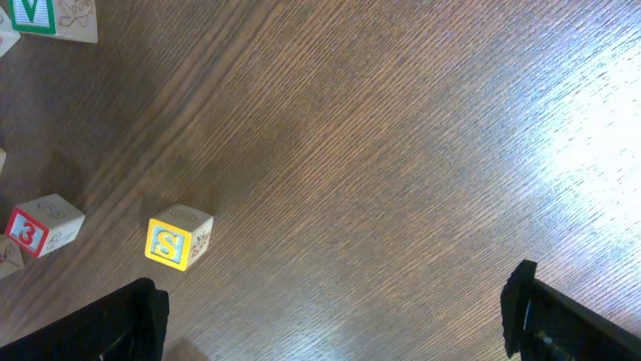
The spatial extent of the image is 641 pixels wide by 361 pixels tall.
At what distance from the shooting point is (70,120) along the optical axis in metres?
0.237

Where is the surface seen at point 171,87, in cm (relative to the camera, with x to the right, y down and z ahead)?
(-9.8, -6.2, 21.7)

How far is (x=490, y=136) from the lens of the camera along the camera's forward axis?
0.192 meters

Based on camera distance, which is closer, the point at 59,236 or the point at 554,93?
the point at 554,93

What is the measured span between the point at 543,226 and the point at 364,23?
0.165m

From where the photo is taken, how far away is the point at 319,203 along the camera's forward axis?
8.67 inches

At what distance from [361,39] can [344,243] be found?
13.1 cm

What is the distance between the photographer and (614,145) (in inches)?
7.17

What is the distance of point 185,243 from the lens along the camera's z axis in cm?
21.0

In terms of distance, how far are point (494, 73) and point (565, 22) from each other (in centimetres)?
4.1

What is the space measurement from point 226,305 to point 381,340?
0.122 metres

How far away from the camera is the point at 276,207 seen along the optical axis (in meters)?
0.226

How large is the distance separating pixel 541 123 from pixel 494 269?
96 mm

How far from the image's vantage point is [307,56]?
0.197 m

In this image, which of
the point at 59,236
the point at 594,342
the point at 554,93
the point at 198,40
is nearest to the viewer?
the point at 594,342

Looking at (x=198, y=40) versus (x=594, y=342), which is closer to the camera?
(x=594, y=342)

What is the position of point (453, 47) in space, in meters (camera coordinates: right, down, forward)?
(0.077, -0.075, 0.183)

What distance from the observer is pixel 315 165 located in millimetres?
214

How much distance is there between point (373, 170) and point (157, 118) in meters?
0.152

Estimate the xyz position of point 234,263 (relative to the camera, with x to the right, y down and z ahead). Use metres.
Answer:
(-0.062, 0.063, 0.244)

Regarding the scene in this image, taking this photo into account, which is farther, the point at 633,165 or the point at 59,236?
the point at 59,236

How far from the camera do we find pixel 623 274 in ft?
0.654

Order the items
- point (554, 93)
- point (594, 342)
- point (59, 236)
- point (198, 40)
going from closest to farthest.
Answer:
1. point (594, 342)
2. point (554, 93)
3. point (198, 40)
4. point (59, 236)
